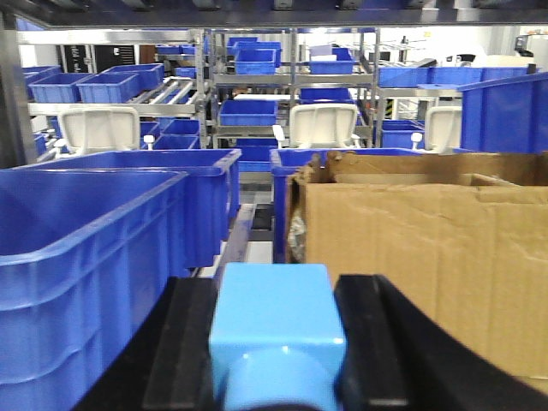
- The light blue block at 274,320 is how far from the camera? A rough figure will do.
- 0.09 meters
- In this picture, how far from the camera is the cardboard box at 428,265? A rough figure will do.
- 0.35 meters
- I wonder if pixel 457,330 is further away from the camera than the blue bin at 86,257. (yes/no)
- yes
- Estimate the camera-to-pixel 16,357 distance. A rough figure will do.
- 0.26 meters
